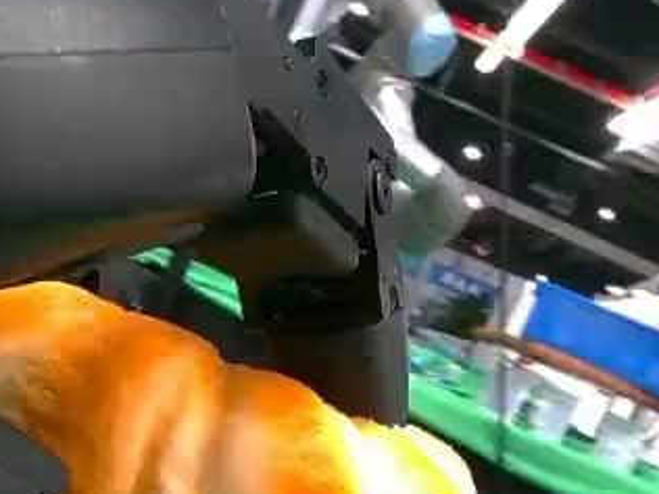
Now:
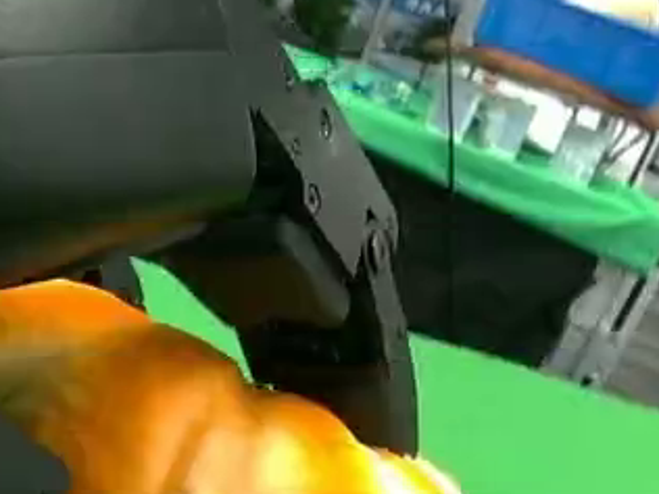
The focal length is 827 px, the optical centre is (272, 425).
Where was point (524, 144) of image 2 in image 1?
[568, 430]
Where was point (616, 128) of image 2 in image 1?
[647, 416]
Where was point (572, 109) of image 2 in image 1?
[609, 398]
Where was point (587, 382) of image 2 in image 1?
out of view
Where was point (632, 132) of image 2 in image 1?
out of view
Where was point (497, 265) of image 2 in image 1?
out of view
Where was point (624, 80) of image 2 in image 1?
out of view
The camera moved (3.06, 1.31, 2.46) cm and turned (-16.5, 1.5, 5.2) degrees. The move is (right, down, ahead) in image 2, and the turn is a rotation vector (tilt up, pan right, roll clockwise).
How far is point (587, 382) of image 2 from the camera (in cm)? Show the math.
Match in image 1: out of view, so can't triangulate
Depth by eye ≈ 96.3 cm
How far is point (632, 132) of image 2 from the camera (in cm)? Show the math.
Match in image 1: out of view, so can't triangulate
Depth by eye ≈ 95.0 cm
